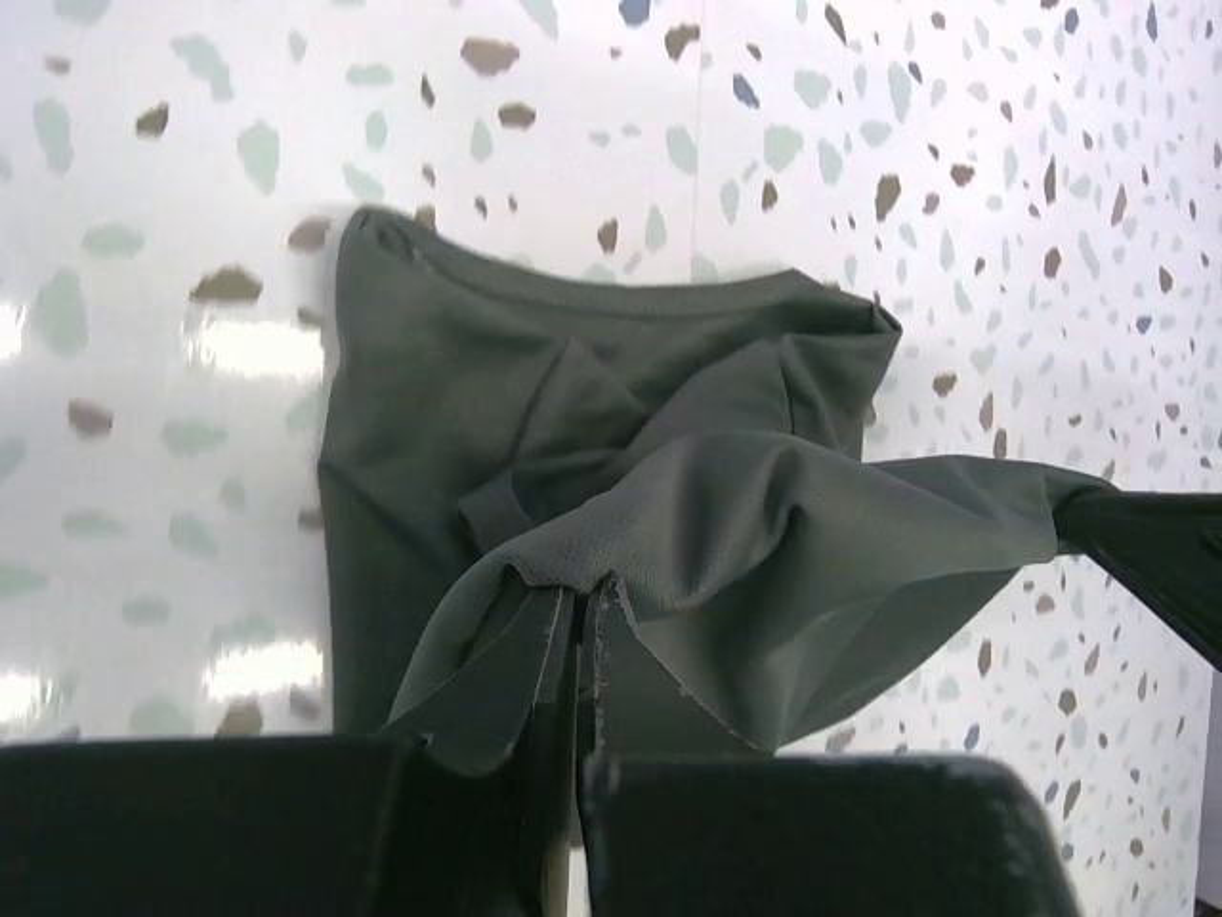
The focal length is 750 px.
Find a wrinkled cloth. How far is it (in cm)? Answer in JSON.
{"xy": [537, 430], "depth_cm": 25.8}
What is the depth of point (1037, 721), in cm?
45.0
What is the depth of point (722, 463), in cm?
16.2
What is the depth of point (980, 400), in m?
0.398
